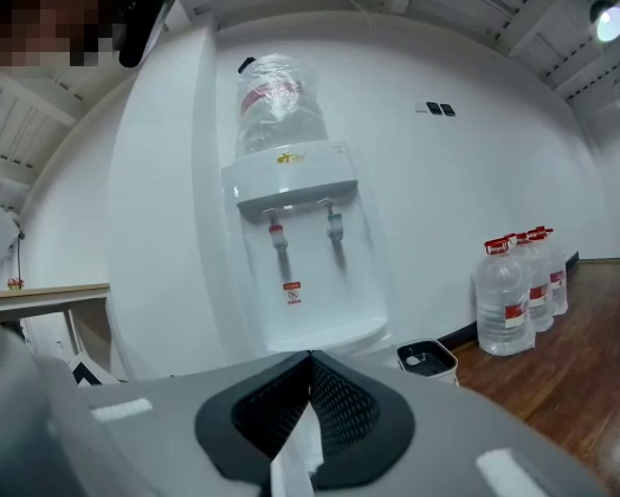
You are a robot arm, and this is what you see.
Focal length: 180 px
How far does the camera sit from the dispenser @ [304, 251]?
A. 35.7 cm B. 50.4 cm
A
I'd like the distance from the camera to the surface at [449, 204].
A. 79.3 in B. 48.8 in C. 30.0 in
C
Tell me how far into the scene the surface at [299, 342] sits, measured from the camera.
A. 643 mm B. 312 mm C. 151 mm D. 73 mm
B
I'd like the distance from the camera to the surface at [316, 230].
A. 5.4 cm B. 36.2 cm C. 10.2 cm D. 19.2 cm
B
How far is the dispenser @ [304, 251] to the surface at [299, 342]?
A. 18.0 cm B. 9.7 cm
A
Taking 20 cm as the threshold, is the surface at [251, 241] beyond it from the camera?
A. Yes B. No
A
